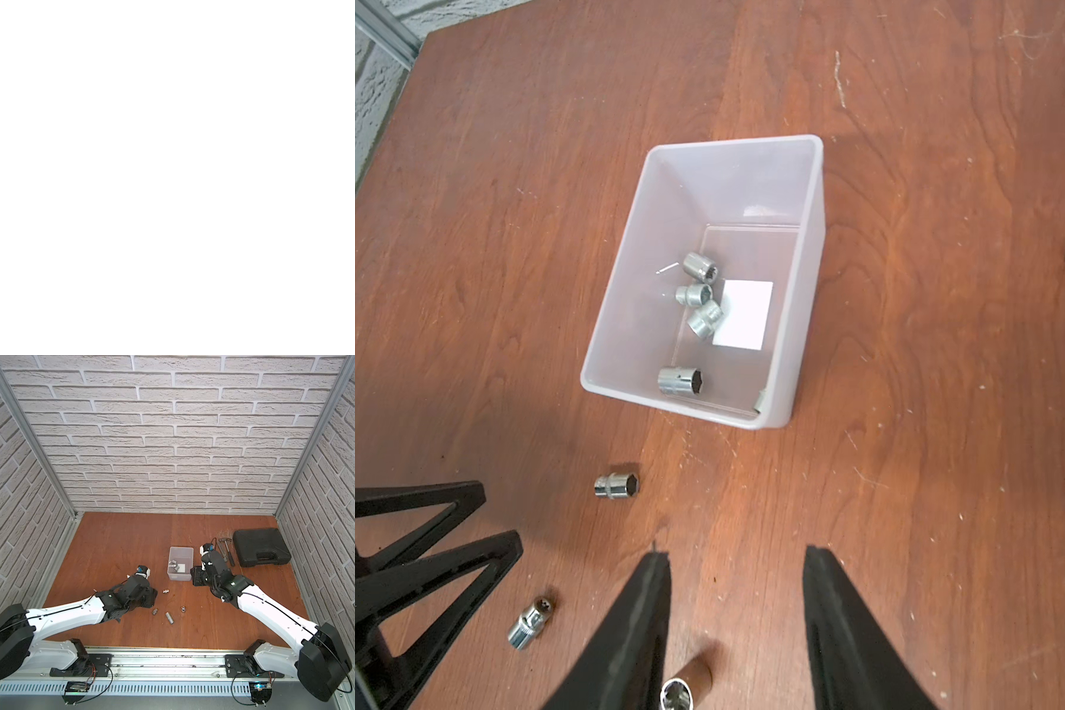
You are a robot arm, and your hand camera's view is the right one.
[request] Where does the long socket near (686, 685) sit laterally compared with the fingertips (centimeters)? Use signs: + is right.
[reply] -2.8
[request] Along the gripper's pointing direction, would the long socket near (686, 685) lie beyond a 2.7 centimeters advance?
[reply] Yes.
